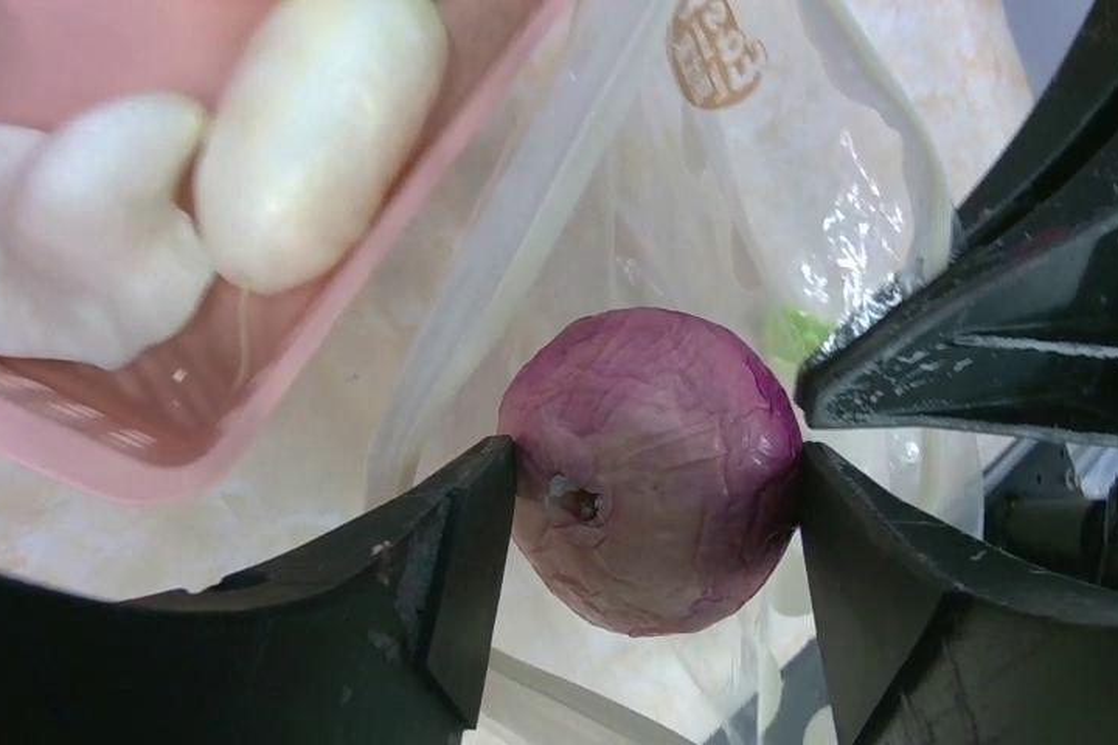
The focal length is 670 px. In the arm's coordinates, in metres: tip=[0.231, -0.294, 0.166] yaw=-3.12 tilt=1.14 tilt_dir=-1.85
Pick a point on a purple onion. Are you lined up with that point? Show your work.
Purple onion: pixel (648, 419)
Going straight down, the gripper lands at: (652, 459)
Gap right in the image ~ -0.012 m
Gap up in the image ~ 0.006 m
Image right, in the arm's axes = (cos(yaw), sin(yaw)) = (cos(-3.12), sin(-3.12)) = (-1.000, -0.022)
Image up, in the arm's axes = (-sin(yaw), cos(yaw)) = (0.022, -1.000)
Move = gap right * image right + gap up * image up = -0.012 * (-1.000, -0.022) + 0.006 * (0.022, -1.000) = (0.012, -0.006) m
New position = tip + move = (0.231, -0.294) + (0.012, -0.006) = (0.243, -0.300) m
Distance to move = sqrt(0.012**2 + (-0.006)**2) = 0.013 m
Lined up (within 0.02 m)? 0.013 < 0.02, so yes
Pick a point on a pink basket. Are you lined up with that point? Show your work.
Pink basket: pixel (58, 70)
Going straight down, the gripper lands at: (652, 459)
Gap right in the image ~ -0.140 m
Gap up in the image ~ 0.129 m
Image right, in the arm's axes = (cos(yaw), sin(yaw)) = (cos(-3.12), sin(-3.12)) = (-1.000, -0.022)
Image up, in the arm's axes = (-sin(yaw), cos(yaw)) = (0.022, -1.000)
Move = gap right * image right + gap up * image up = -0.140 * (-1.000, -0.022) + 0.129 * (0.022, -1.000) = (0.143, -0.126) m
New position = tip + move = (0.231, -0.294) + (0.143, -0.126) = (0.374, -0.420) m
Distance to move = sqrt(0.143**2 + (-0.126)**2) = 0.191 m
Lined up (within 0.02 m)? 0.191 >= 0.02, so no
